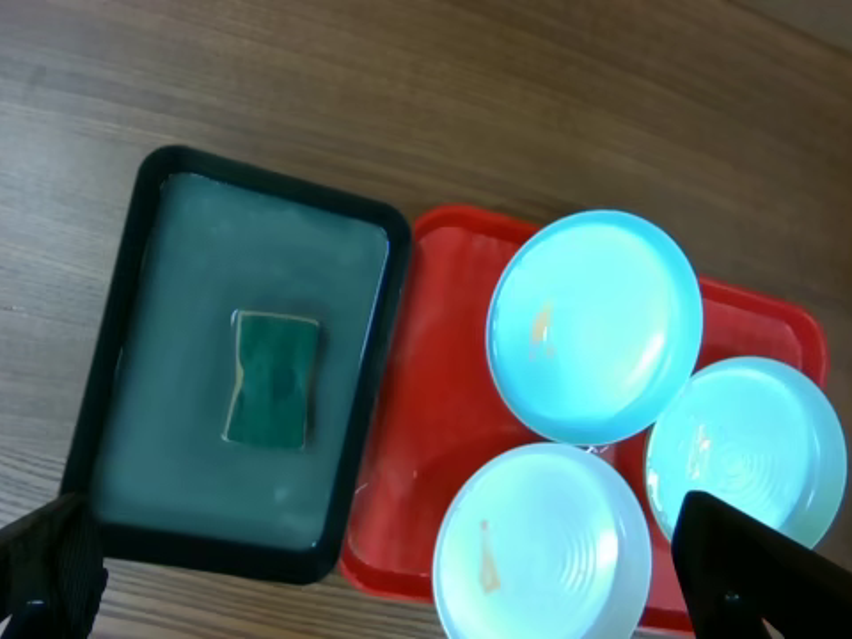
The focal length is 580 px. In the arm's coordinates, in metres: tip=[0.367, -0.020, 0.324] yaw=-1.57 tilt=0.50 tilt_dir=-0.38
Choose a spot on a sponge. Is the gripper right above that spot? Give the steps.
Sponge: at (277, 338)
Spot straight below the gripper: (295, 372)
Gap right in the picture ≈ -0.012 m
Gap up in the picture ≈ 0.023 m
Picture right, in the arm's axes = (cos(yaw), sin(yaw)) = (cos(-1.57), sin(-1.57)) = (0.001, -1.000)
Picture up, in the arm's axes = (-sin(yaw), cos(yaw)) = (1.000, 0.001)
Move = gap right · picture right + gap up · picture up = -0.012 · (0.001, -1.000) + 0.023 · (1.000, 0.001) = (0.023, 0.012) m
New position = tip + move = (0.367, -0.020) + (0.023, 0.012) = (0.390, -0.008) m
Distance to move = √(0.023² + 0.012²) = 0.026 m
Lined up (within 0.02 m)? 0.026 ≥ 0.02, so no
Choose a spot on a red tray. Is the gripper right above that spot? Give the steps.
Red tray: at (448, 426)
Spot straight below the gripper: (295, 372)
Gap right in the picture ≈ 0.119 m
Gap up in the picture ≈ -0.045 m
Picture right, in the arm's axes = (cos(yaw), sin(yaw)) = (cos(-1.57), sin(-1.57)) = (0.001, -1.000)
Picture up, in the arm's axes = (-sin(yaw), cos(yaw)) = (1.000, 0.001)
Move = gap right · picture right + gap up · picture up = 0.119 · (0.001, -1.000) + (-0.045) · (1.000, 0.001) = (-0.045, -0.119) m
New position = tip + move = (0.367, -0.020) + (-0.045, -0.119) = (0.322, -0.139) m
Distance to move = √((-0.045)² + (-0.119)²) = 0.127 m
Lined up (within 0.02 m)? 0.127 ≥ 0.02, so no
